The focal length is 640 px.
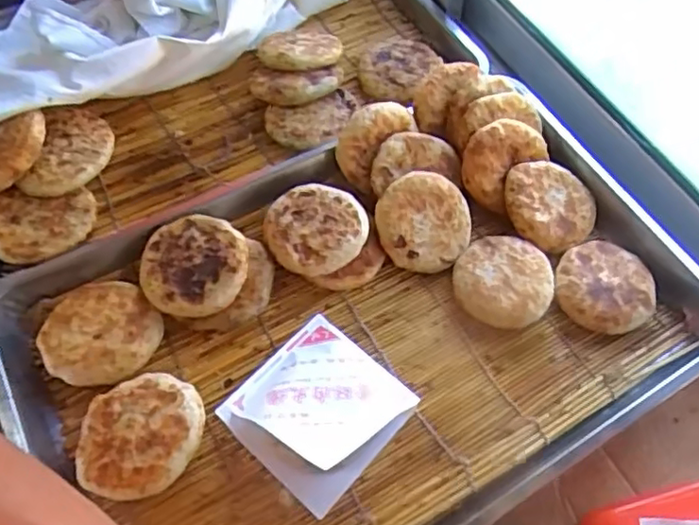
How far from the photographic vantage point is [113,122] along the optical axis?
69.2 cm

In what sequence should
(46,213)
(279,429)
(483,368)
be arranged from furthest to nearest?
1. (46,213)
2. (483,368)
3. (279,429)

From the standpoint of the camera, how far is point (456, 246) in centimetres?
59.9

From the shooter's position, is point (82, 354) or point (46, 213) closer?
point (82, 354)

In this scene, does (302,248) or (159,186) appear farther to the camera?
(159,186)

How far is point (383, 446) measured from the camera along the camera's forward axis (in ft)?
1.768

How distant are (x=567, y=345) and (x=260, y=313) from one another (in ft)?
0.924

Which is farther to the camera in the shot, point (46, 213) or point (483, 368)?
point (46, 213)

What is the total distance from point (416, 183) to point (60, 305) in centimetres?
32.6

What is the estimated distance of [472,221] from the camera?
623mm

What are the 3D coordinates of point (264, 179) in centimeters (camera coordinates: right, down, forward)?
(-8.0, -8.0, 61.8)

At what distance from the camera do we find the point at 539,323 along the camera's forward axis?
0.575m

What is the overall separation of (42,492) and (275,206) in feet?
1.081

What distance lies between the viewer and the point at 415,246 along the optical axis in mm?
596

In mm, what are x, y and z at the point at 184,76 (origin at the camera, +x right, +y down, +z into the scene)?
(-169, -193, 674)

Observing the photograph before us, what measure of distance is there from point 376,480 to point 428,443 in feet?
0.168

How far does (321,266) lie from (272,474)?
0.177 m

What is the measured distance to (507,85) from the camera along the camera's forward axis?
62.8cm

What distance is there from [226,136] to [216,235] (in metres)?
0.146

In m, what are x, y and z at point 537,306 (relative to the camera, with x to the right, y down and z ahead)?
(0.171, 0.040, 0.564)

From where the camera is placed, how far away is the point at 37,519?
1.038 ft

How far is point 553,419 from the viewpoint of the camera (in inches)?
20.91

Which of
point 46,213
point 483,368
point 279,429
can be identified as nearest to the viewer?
point 279,429
